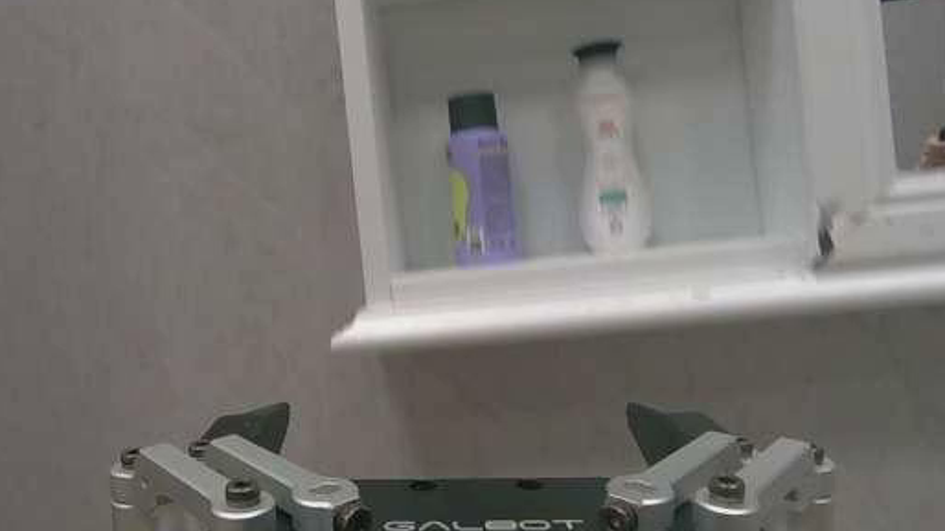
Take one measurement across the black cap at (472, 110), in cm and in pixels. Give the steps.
Physical span ≈ 3.3 cm
Edges: (448, 113), (496, 108)
Span in the image = √((496 − 448)² + (113 − 108)²) = 48 px
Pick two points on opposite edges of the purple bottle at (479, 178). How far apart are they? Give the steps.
Physical span ≈ 4.0 cm
Edges: (452, 181), (508, 175)
Span in the image = √((508 − 452)² + (181 − 175)²) = 56 px
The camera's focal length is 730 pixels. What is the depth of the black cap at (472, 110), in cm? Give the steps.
Distance from the camera = focal length × physical span ÷ span in the image = 730 × 3.3 ÷ 48 = 50.2 cm
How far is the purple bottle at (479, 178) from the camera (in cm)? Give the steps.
Distance from the camera = focal length × physical span ÷ span in the image = 730 × 4.0 ÷ 56 = 52.1 cm
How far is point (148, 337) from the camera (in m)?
0.604
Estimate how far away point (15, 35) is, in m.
0.613
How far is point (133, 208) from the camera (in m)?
0.603
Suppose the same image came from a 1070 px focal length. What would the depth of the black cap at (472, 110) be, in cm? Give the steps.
Distance from the camera = focal length × physical span ÷ span in the image = 1070 × 3.3 ÷ 48 = 73.6 cm
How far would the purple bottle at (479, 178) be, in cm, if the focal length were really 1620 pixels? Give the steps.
Distance from the camera = focal length × physical span ÷ span in the image = 1620 × 4.0 ÷ 56 = 115.7 cm
